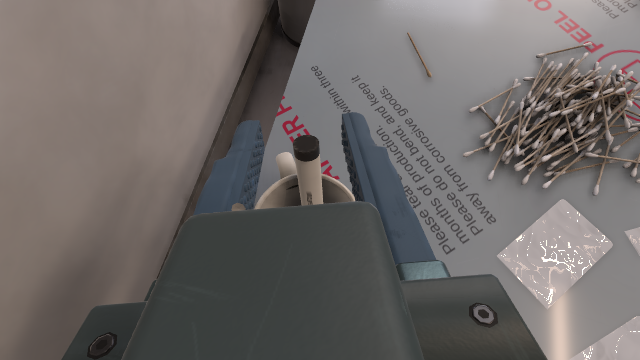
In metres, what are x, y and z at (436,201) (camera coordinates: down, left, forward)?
(0.022, -0.120, 0.333)

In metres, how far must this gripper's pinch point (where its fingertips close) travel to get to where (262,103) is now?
0.989

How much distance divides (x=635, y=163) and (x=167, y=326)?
46.8 centimetres

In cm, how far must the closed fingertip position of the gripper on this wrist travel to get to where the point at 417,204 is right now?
20.4

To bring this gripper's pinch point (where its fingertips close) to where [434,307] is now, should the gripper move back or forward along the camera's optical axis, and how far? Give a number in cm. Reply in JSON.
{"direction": "back", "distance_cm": 10.8}

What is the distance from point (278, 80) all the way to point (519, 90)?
887 mm

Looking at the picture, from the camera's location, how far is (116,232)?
63.4 cm

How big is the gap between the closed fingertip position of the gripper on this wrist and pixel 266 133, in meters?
0.920

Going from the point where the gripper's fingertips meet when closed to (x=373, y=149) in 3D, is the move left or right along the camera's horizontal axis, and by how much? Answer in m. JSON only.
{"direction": "right", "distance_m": 0.030}

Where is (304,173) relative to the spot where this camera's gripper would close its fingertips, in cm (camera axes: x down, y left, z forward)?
(2.1, 0.1, 5.0)

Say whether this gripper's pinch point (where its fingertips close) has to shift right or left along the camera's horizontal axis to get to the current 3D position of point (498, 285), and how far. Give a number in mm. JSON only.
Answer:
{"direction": "right", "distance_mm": 43}

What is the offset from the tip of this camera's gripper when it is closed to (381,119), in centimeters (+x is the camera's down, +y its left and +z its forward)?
(-4.5, -8.0, 20.5)

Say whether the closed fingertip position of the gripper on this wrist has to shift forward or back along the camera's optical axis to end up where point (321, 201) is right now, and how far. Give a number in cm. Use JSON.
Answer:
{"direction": "forward", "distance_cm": 7.9}

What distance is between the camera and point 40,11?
41.3 centimetres

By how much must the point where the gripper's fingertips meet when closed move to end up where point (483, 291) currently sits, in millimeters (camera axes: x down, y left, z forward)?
(46, -40, -106)

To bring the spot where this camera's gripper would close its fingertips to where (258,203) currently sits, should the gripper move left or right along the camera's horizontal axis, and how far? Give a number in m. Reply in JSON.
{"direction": "left", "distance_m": 0.036}

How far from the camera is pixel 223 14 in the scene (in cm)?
86.2

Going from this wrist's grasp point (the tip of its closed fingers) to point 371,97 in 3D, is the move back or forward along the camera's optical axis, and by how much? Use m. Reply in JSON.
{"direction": "forward", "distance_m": 0.217}

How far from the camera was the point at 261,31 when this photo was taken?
1114mm

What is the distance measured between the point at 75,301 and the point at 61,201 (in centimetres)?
19.5
